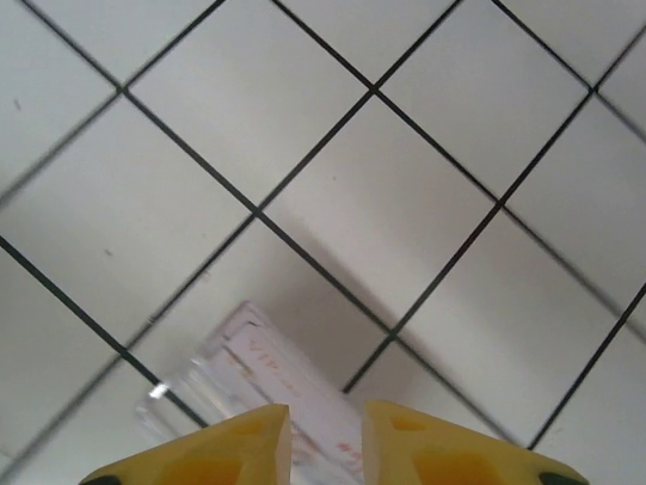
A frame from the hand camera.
Between the spot at (577, 214) and the pale card at (282, 380), how far is it? Answer: 206 millimeters.
What's the depth to the pale card at (282, 380)? Answer: 194 millimeters.
What is the distance between the camera and the spot at (492, 161)? Answer: 281 millimeters.
